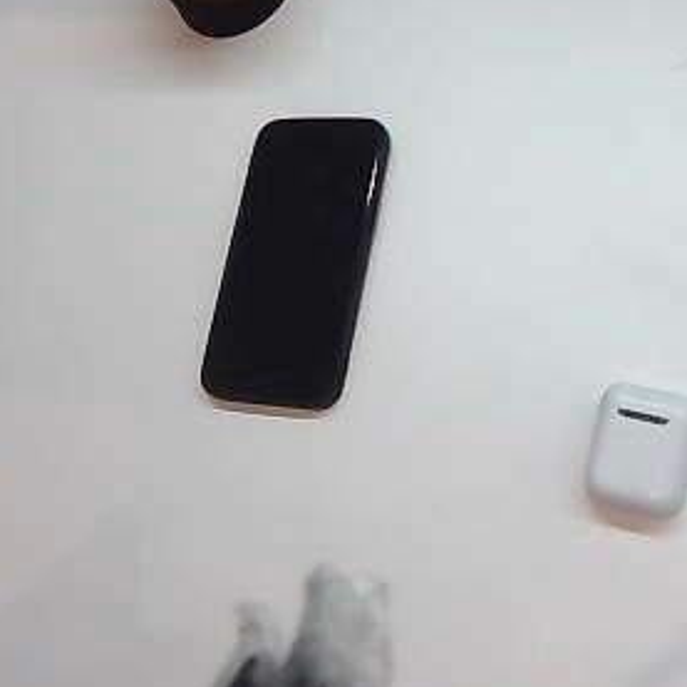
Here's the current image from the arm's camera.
Question: Tell me how far into the scene the phone at pixel (281, 333) sits, measured from the camera. [millimeters] Answer in JSON.
Answer: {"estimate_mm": 586}

Question: how long the phone at pixel (281, 333) is? [millimeters] Answer in JSON.
Answer: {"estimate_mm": 162}

